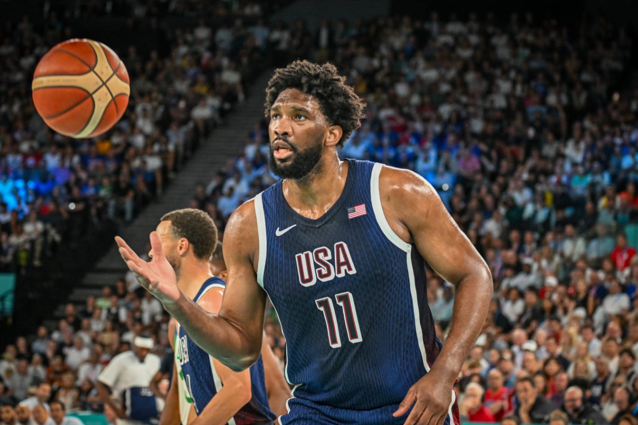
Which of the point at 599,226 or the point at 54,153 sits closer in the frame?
the point at 599,226

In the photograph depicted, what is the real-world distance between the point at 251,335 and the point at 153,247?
664 mm

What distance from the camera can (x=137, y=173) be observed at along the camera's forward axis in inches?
861

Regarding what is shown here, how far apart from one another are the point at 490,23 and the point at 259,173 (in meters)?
8.36

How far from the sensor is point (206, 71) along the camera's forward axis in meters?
25.5

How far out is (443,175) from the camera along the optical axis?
1907 centimetres

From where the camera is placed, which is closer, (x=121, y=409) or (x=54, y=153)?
(x=121, y=409)

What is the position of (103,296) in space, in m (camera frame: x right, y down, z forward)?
(-4.45, 1.74, 18.89)

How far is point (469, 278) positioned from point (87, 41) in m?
4.71

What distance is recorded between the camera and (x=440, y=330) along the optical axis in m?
13.2

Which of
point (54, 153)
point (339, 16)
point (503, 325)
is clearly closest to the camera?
point (503, 325)

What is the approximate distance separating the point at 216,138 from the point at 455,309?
20918 millimetres

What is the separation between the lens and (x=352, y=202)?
3.97 m

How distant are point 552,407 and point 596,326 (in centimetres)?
279

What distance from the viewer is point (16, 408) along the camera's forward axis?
44.0ft

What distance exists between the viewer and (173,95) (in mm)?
24495

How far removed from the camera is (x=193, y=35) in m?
27.0

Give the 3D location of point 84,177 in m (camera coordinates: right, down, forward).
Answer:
(-5.57, -0.82, 21.68)

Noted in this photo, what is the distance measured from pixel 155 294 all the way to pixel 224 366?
1.73 metres

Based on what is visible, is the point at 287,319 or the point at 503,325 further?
the point at 503,325

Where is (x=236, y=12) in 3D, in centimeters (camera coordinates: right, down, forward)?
(-249, -606, 2773)

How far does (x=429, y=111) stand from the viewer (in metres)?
21.5

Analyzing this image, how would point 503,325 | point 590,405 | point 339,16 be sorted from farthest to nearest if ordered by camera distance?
1. point 339,16
2. point 503,325
3. point 590,405
